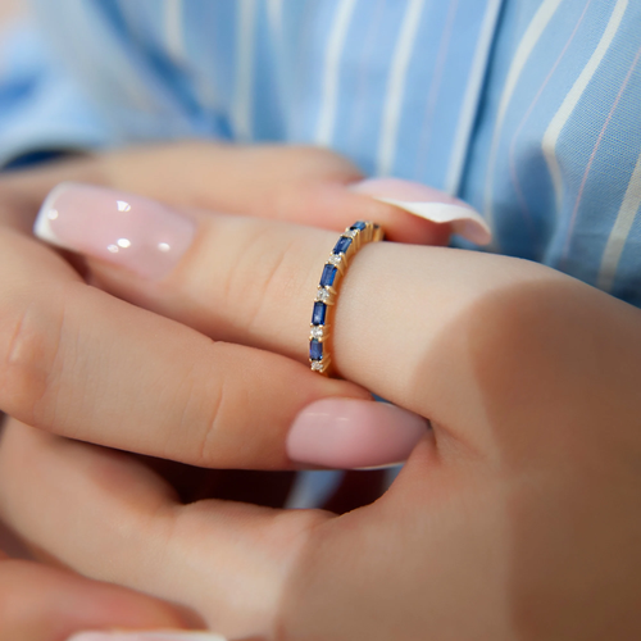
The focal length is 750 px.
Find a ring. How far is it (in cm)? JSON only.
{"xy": [332, 289], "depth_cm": 8.6}
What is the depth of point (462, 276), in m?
0.081
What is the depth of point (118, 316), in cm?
8.5
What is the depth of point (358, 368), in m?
0.085
